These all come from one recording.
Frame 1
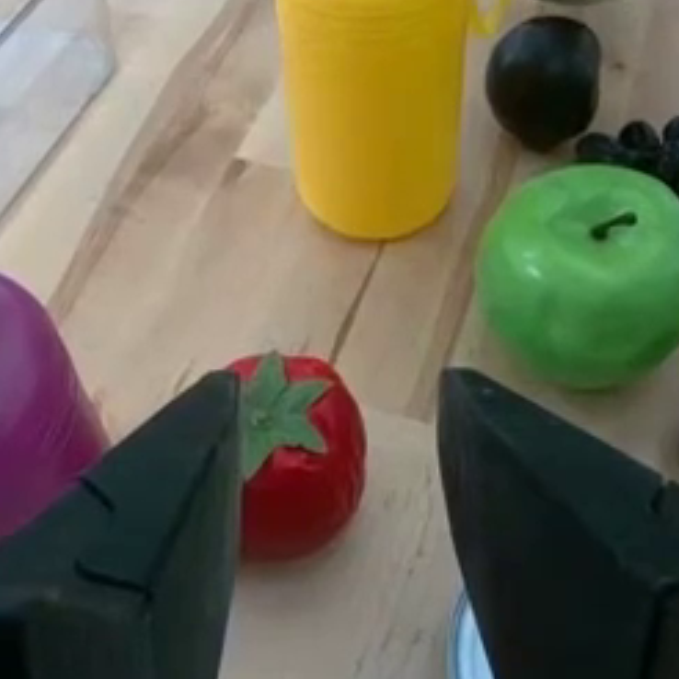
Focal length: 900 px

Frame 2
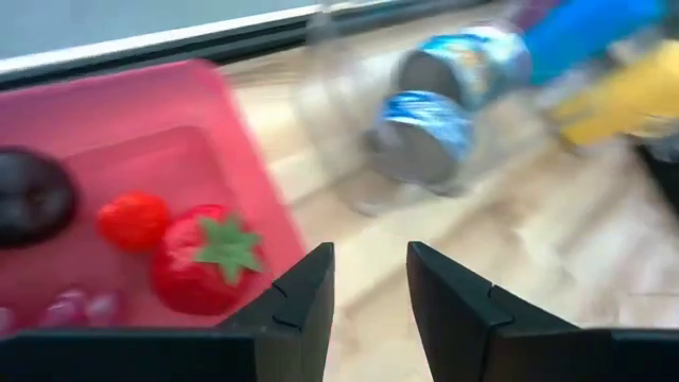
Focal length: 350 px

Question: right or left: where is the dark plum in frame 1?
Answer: right

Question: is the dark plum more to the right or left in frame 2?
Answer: left

